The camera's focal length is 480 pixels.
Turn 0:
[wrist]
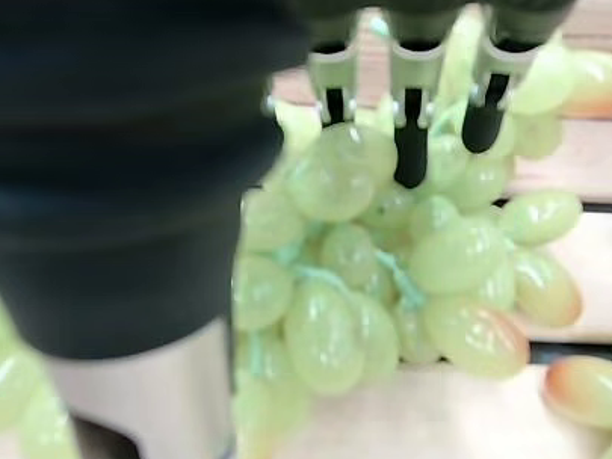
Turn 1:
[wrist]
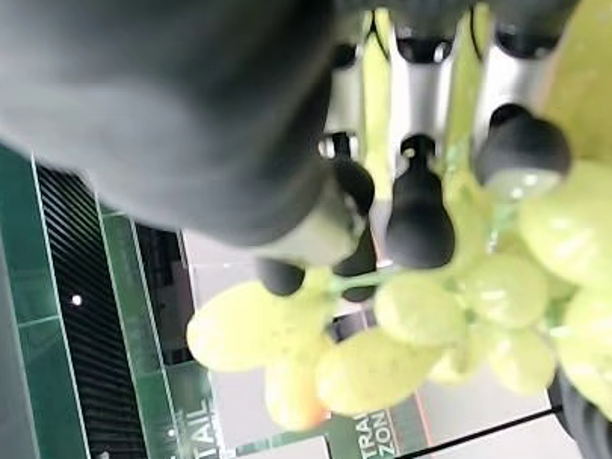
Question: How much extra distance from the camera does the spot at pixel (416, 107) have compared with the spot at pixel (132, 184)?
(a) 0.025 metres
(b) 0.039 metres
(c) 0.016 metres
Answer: b

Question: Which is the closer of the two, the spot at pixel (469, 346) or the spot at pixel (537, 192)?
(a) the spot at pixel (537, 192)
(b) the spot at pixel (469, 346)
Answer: a

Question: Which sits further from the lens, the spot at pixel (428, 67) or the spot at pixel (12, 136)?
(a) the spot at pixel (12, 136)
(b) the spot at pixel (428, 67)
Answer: b

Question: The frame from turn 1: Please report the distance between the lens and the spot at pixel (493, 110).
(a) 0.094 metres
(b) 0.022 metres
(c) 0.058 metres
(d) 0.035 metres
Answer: a

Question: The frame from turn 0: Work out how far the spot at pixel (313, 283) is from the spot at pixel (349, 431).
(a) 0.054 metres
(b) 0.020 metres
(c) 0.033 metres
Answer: a

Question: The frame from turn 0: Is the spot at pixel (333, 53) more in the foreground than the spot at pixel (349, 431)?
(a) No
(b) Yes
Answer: b

